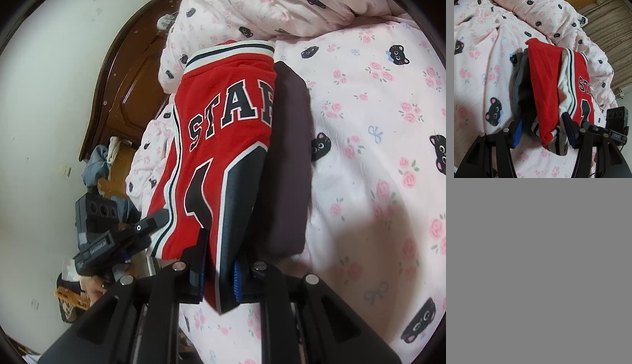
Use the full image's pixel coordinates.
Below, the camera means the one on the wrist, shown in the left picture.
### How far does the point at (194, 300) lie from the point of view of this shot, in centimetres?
7.2

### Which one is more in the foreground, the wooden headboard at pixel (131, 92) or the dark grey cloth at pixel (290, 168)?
dark grey cloth

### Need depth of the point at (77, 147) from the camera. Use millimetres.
904

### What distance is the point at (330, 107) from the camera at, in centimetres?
12.8

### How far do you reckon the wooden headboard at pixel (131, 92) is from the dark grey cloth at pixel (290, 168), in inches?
44.6

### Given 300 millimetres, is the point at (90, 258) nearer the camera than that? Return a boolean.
True

